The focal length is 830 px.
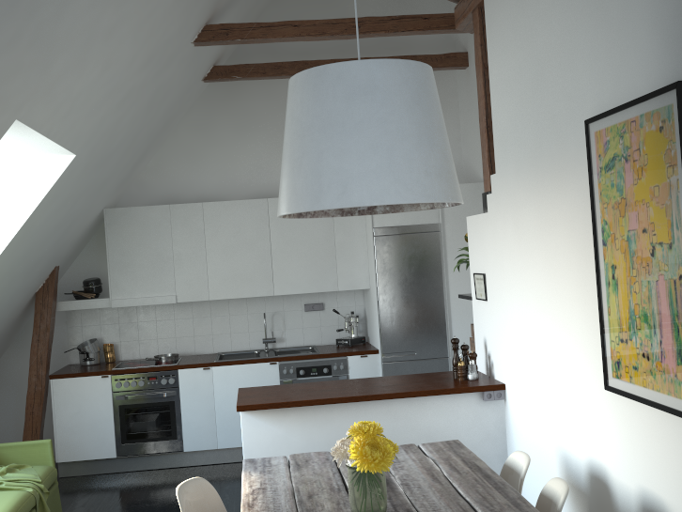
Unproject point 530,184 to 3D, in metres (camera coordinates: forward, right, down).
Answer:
(4.53, 1.02, -0.39)

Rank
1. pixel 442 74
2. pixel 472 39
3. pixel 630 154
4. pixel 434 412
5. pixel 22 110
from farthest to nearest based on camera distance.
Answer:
pixel 442 74
pixel 472 39
pixel 434 412
pixel 22 110
pixel 630 154

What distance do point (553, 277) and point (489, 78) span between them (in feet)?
4.85

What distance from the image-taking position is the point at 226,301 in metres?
8.11

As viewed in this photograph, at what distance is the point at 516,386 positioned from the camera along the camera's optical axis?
5.03 m

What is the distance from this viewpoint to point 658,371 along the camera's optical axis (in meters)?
3.18

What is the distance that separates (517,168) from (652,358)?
1763 millimetres

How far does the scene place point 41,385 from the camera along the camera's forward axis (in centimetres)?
732

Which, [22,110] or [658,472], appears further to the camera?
[22,110]

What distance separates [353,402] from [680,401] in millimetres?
2474

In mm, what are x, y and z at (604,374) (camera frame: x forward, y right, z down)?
(3667, 1147, 516)

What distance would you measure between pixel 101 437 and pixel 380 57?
429 centimetres

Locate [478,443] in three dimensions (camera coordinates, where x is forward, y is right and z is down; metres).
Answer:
(5.28, 0.87, 1.18)

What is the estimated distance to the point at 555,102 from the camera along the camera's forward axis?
409 cm

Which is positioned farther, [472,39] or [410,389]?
[472,39]

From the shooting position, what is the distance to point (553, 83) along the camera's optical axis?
161 inches

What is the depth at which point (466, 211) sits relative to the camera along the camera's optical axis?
761 cm

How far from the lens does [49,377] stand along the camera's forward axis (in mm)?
7211

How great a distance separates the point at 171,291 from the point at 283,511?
453cm

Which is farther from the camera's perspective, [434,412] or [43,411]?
[43,411]

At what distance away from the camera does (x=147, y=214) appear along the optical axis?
7.59 meters

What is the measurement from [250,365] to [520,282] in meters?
3.28

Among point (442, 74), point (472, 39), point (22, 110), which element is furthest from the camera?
point (442, 74)
